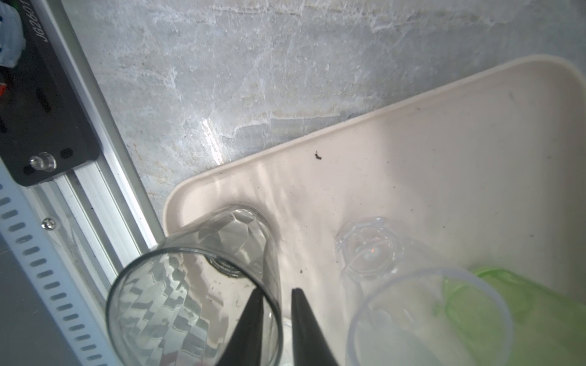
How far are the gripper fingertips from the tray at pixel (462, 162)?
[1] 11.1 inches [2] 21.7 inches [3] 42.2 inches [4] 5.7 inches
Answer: 4
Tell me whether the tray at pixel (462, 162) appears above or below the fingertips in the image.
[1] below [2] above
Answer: 2
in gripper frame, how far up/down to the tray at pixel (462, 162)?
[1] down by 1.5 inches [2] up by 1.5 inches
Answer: 2
